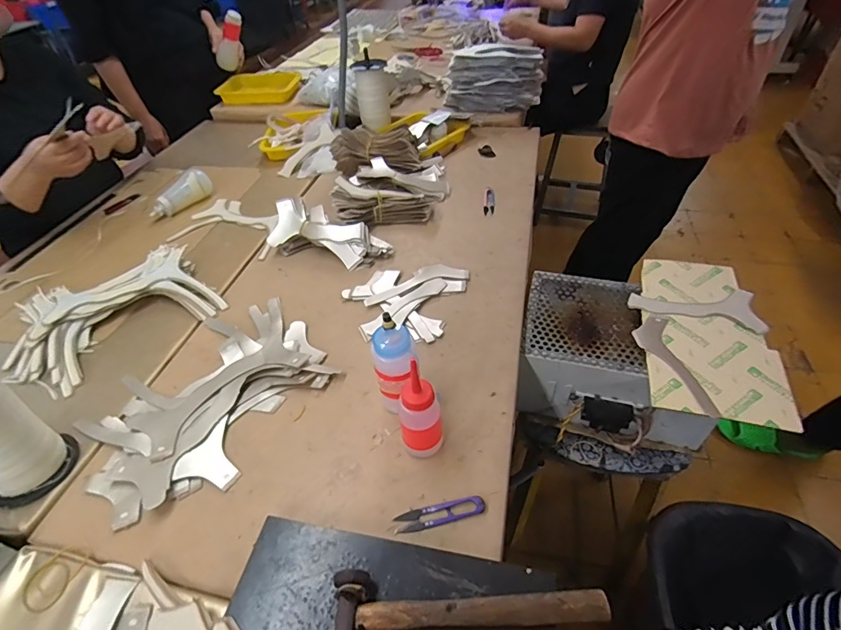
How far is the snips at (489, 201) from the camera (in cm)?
95.3
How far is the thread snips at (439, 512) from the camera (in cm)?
48.6
